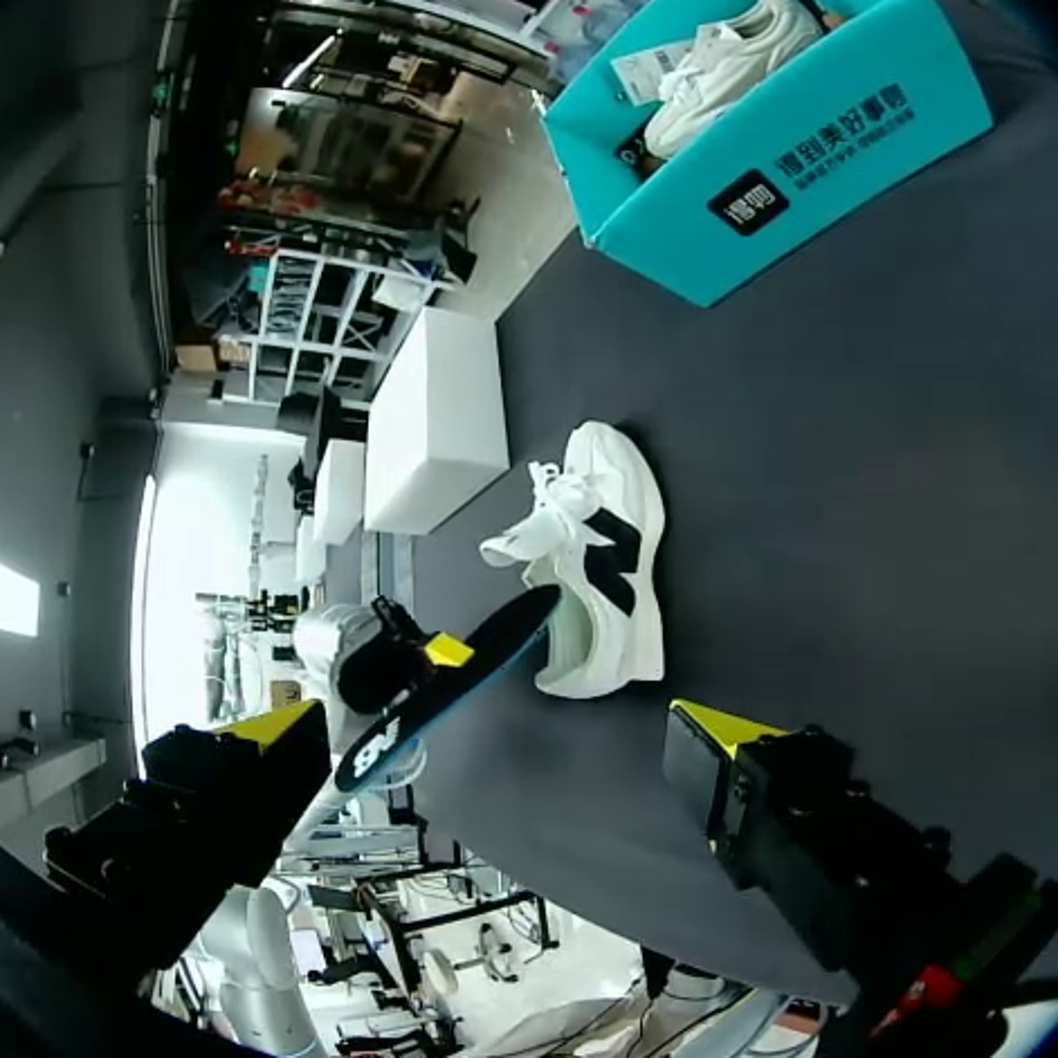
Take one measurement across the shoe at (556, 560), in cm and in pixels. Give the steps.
Real size ≈ 16.3 cm
Edge pixels: (486, 560), (652, 560)
Size in the image = 652 − 486 = 166 px
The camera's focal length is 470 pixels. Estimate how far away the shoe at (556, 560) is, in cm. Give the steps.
Distance from the camera = focal length × real size ÷ size in the image = 470 × 16.3 ÷ 166 = 46.2 cm
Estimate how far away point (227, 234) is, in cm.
244.0
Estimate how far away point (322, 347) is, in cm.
388.2
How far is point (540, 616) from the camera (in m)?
0.40
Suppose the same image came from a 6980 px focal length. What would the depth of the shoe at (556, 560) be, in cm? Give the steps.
Distance from the camera = focal length × real size ÷ size in the image = 6980 × 16.3 ÷ 166 = 685.4 cm
